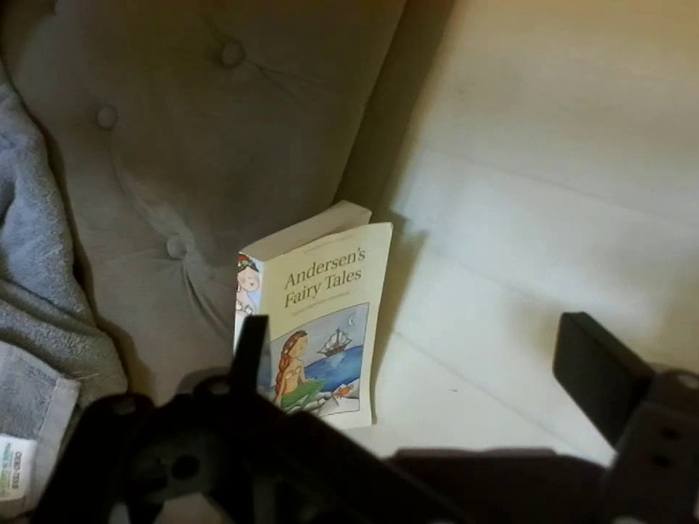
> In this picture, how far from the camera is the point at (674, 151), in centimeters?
35.7
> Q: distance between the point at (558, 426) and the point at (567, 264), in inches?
4.6
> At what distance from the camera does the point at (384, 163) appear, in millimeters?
486
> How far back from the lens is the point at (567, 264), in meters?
0.393
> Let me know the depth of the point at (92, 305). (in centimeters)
44.3
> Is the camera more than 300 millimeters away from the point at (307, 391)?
Yes
